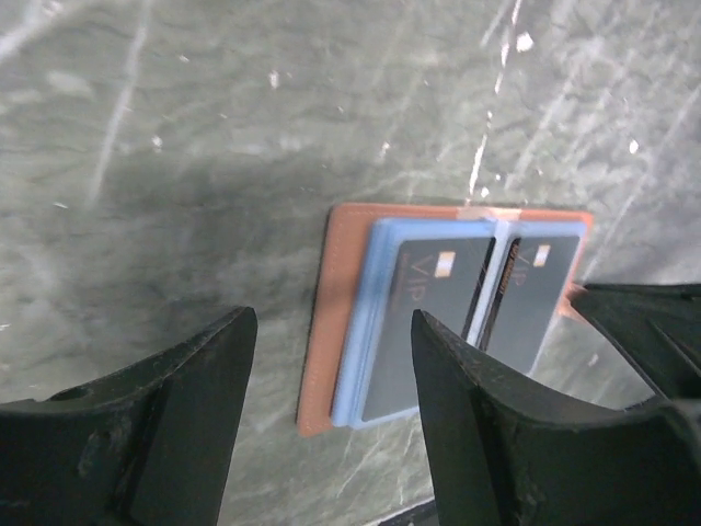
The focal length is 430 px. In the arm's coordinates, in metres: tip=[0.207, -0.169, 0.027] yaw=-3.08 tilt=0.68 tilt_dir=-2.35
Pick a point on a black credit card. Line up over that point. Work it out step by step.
Black credit card: pixel (439, 273)
Where the gripper would land: (329, 298)
Gap right in the picture ≈ 0.046 m
Gap up in the picture ≈ 0.003 m
Picture right, in the arm's axes = (cos(yaw), sin(yaw)) = (cos(-3.08), sin(-3.08)) = (-0.998, -0.062)
Picture up, in the arm's axes = (-sin(yaw), cos(yaw)) = (0.062, -0.998)
Move = gap right · picture right + gap up · picture up = 0.046 · (-0.998, -0.062) + 0.003 · (0.062, -0.998) = (-0.046, -0.006) m
Target = tip + move = (0.207, -0.169) + (-0.046, -0.006) = (0.161, -0.175) m
Distance to move = √((-0.046)² + (-0.006)²) = 0.046 m
Already lined up (within 0.02 m)? 0.046 ≥ 0.02, so no
